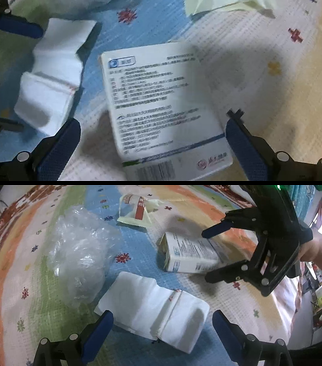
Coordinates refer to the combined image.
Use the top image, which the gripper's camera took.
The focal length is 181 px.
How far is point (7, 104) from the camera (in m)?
0.146
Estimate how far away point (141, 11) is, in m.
0.181
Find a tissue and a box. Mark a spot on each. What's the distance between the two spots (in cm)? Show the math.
Tissue: pixel (54, 75), depth: about 14.5 cm
Box: pixel (163, 110), depth: about 11.4 cm
Gap across the image: about 9.7 cm
Depth gap = 14.5 - 11.4 = 3.1 cm
Distance = sqrt(gap across the image^2 + depth gap^2) = sqrt(9.7^2 + 3.1^2) = 10.2 cm
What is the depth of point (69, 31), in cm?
16.5
